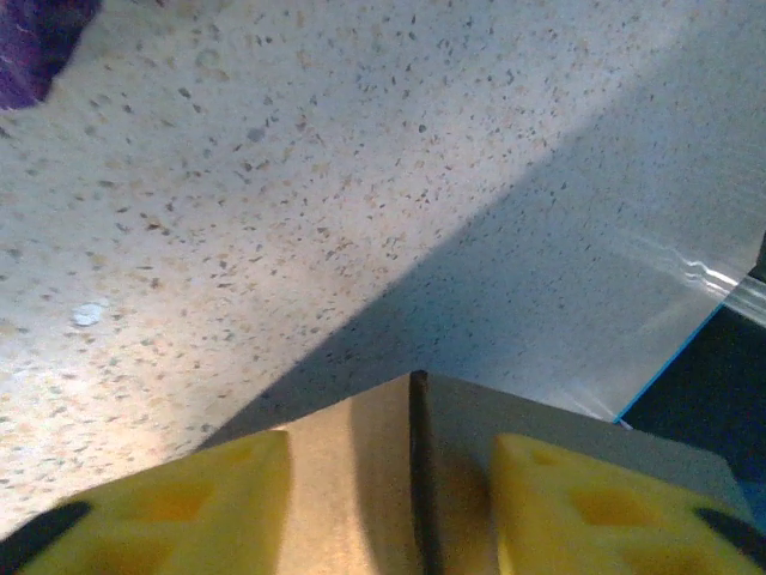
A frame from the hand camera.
(1) What's the move from fingertips to the purple snack packet at (41, 30), per gripper axis?
(a) right: 0.063 m, up: 0.076 m, forward: 0.027 m
(b) left: 0.063 m, down: 0.076 m, forward: 0.027 m
(c) right: 0.063 m, down: 0.076 m, forward: 0.027 m
(d) left: 0.063 m, up: 0.076 m, forward: 0.027 m
Solution: (d)
